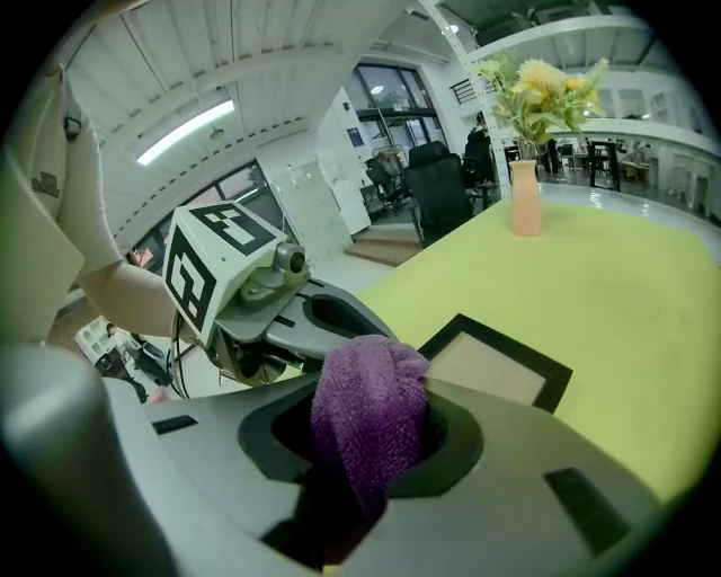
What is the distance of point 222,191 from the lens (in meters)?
2.682

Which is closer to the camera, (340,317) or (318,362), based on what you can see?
(318,362)

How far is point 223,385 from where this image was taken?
1.787 meters

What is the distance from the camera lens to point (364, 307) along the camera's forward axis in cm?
16.3

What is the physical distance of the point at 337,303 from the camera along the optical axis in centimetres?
15.3

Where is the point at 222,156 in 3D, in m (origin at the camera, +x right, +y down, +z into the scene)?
(-2.660, -2.541, 2.235)

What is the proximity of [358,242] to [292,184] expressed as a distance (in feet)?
5.463

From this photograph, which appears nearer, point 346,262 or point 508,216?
point 508,216

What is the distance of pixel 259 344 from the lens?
0.112m

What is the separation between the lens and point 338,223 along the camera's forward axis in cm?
328.8

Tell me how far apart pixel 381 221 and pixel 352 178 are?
3.874 ft

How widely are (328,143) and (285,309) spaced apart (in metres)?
4.295

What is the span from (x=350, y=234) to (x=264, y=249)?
3544 millimetres

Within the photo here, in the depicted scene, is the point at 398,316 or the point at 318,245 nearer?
the point at 398,316

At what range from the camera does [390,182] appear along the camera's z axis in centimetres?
297.4

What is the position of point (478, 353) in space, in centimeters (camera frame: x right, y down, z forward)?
(10.2, 5.7, 12.7)

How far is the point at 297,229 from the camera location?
9.810ft

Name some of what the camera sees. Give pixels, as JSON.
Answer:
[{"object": "cloth", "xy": [370, 410]}]
